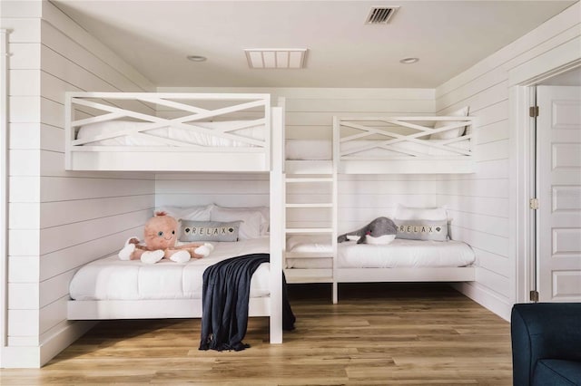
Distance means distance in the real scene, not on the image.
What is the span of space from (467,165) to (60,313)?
362 cm

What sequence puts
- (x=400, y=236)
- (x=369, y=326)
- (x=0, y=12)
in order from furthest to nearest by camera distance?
(x=400, y=236) > (x=369, y=326) > (x=0, y=12)

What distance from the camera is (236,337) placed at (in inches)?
114

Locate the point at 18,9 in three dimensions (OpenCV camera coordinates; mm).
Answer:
(-1685, -1139, 2605)

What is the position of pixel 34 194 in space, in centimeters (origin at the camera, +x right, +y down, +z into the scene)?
(-159, 1, 260)

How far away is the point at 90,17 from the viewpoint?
2.93 m

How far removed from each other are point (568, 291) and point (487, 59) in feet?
6.88

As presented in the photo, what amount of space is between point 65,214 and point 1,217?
40cm

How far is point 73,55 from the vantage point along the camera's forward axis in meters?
3.02

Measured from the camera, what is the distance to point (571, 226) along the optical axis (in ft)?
11.0

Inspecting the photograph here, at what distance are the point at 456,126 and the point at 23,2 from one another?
3607 millimetres

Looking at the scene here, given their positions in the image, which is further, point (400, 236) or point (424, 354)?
point (400, 236)

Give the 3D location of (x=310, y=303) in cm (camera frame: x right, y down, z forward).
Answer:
(20, 106, 404)

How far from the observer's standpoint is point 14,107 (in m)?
2.60

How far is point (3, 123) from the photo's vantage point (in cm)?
258

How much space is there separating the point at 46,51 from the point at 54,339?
187 centimetres

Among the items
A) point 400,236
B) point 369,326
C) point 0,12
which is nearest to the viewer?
point 0,12

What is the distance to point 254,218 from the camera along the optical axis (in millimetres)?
4801

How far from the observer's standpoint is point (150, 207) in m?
4.90

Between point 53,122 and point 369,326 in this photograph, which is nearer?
point 53,122

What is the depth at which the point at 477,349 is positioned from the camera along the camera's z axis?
9.37 ft

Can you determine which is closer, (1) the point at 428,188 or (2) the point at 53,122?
(2) the point at 53,122

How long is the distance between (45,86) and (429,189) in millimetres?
4116
